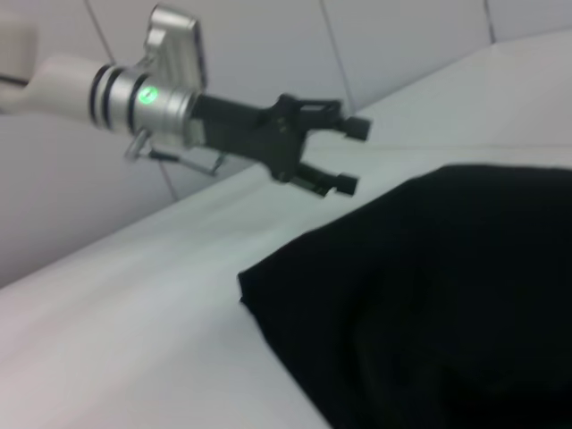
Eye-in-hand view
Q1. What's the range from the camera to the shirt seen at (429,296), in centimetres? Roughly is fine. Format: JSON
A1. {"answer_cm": 36}

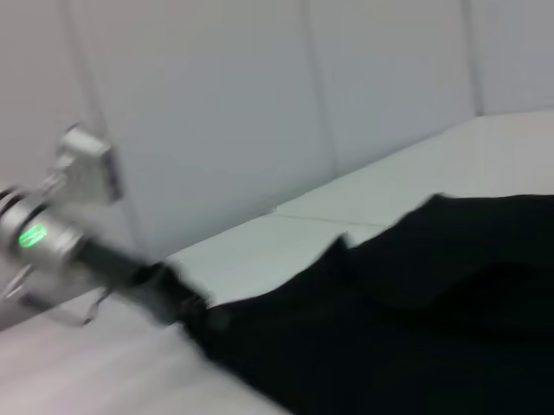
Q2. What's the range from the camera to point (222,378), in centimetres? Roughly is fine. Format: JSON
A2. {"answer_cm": 42}

